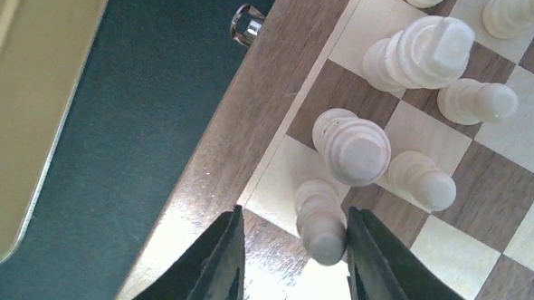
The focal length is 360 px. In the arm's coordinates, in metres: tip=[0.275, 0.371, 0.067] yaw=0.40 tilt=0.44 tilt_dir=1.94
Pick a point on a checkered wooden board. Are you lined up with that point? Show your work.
Checkered wooden board: at (503, 245)
Going straight down, the gripper lands at: (296, 228)
Error right in the picture: about 0.075 m
Error up in the picture: about -0.018 m
Picture right, in the arm's axes = (cos(yaw), sin(yaw)) = (cos(0.40), sin(0.40)) = (0.921, 0.389)
Picture up, in the arm's axes = (-sin(yaw), cos(yaw)) = (-0.389, 0.921)
Move = error right * picture right + error up * picture up = 0.075 * (0.921, 0.389) + (-0.018) * (-0.389, 0.921) = (0.076, 0.013) m
New position = tip + move = (0.275, 0.371) + (0.076, 0.013) = (0.351, 0.384) m
Length of the move = sqrt(0.076^2 + 0.013^2) = 0.077 m
Lined up (within 0.02 m)? 0.077 >= 0.02, so no
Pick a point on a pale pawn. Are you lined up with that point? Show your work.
Pale pawn: at (513, 14)
Going straight down, the gripper lands at: (296, 228)
Error right in the picture: about 0.069 m
Error up in the picture: about 0.061 m
Picture right, in the arm's axes = (cos(yaw), sin(yaw)) = (cos(0.40), sin(0.40)) = (0.921, 0.389)
Picture up, in the arm's axes = (-sin(yaw), cos(yaw)) = (-0.389, 0.921)
Move = error right * picture right + error up * picture up = 0.069 * (0.921, 0.389) + 0.061 * (-0.389, 0.921) = (0.040, 0.083) m
New position = tip + move = (0.275, 0.371) + (0.040, 0.083) = (0.315, 0.454) m
Length of the move = sqrt(0.040^2 + 0.083^2) = 0.092 m
Lined up (within 0.02 m)? 0.092 >= 0.02, so no
